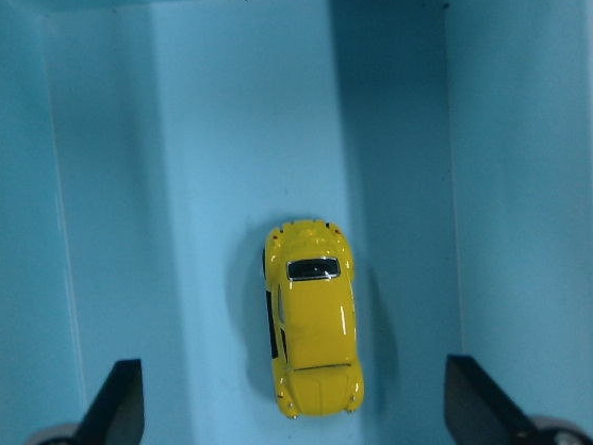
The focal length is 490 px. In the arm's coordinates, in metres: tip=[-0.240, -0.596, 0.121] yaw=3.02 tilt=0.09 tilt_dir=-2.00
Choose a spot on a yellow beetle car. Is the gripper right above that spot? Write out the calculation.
Yellow beetle car: pixel (308, 268)
Spot straight below the gripper: (275, 306)
Gap right in the picture: about 0.016 m
Gap up in the picture: about 0.020 m
Picture right, in the arm's axes = (cos(yaw), sin(yaw)) = (cos(3.02), sin(3.02)) = (-0.993, 0.121)
Picture up, in the arm's axes = (-sin(yaw), cos(yaw)) = (-0.121, -0.993)
Move = gap right * picture right + gap up * picture up = 0.016 * (-0.993, 0.121) + 0.020 * (-0.121, -0.993) = (-0.018, -0.018) m
New position = tip + move = (-0.240, -0.596) + (-0.018, -0.018) = (-0.258, -0.614) m
Distance to move = sqrt((-0.018)^2 + (-0.018)^2) = 0.025 m
Lined up (within 0.02 m)? 0.025 >= 0.02, so no
